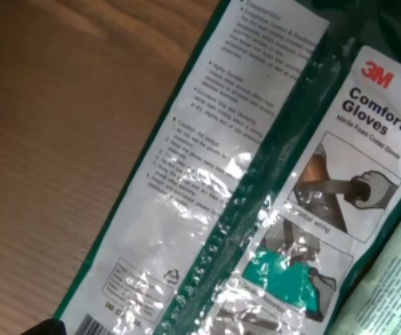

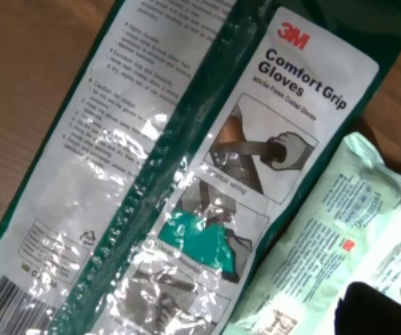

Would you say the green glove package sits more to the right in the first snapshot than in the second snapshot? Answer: Yes
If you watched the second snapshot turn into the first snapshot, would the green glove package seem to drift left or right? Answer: Right
